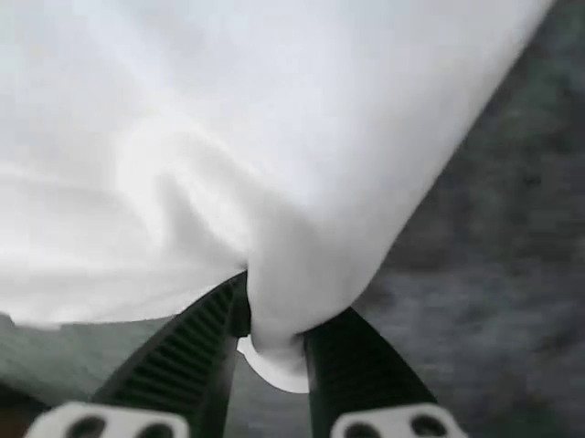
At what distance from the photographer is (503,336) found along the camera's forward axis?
142 mm

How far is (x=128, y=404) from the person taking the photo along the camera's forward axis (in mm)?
79

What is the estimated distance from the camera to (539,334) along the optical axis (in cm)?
13.8

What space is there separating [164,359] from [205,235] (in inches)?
1.73

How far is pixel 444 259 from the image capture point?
12.1 cm

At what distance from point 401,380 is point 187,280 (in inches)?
3.06

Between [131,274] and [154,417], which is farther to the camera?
[131,274]

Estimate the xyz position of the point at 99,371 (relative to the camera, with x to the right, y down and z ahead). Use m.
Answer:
(-0.103, 0.078, 0.210)

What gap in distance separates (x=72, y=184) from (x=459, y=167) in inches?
4.37

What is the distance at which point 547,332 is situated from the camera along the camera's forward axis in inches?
5.38

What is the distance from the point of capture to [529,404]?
0.169m

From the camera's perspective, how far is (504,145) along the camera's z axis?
0.094m

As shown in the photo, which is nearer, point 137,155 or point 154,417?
point 154,417

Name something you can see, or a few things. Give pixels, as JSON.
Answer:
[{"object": "white shirt", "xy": [229, 119]}]

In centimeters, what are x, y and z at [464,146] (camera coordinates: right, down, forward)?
(3.8, -1.7, 9.5)

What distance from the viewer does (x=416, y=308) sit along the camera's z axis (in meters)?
0.138

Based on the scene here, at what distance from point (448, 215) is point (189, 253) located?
7.8cm

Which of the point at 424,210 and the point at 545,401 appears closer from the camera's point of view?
the point at 424,210
